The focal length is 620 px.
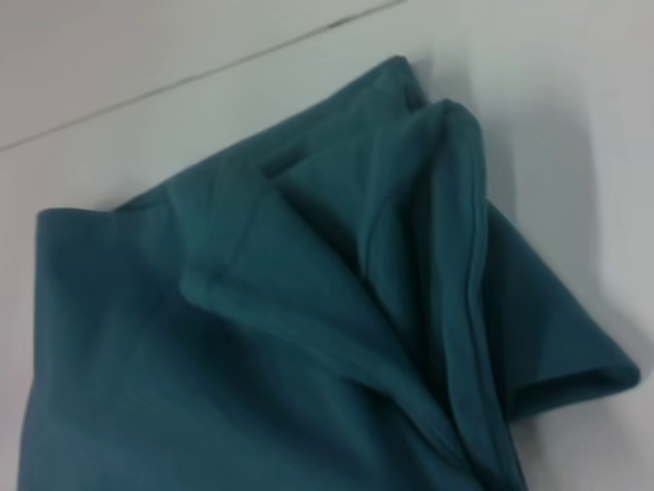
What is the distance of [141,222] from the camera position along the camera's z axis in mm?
349

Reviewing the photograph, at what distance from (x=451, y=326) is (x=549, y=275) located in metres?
0.044

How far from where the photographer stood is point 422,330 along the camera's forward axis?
0.791 feet

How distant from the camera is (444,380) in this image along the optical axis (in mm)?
232

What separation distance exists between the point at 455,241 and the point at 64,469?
0.205m

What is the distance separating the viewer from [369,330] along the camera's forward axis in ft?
0.777

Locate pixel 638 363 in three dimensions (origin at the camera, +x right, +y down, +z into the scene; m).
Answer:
(0.107, 0.041, 0.220)

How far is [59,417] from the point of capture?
11.43 inches

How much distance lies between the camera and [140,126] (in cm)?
39.5

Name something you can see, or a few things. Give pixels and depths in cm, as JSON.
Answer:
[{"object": "shirt", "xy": [254, 338], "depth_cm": 26.8}]

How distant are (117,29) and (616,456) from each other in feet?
1.320

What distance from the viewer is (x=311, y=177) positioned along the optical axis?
0.909ft

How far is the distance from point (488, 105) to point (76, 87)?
0.305 m

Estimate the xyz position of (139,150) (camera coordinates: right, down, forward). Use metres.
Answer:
(-0.121, -0.061, 0.389)

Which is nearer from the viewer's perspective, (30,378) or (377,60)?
(377,60)

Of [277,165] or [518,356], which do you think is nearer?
[518,356]

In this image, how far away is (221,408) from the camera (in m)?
0.254

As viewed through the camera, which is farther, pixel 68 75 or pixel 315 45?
pixel 68 75
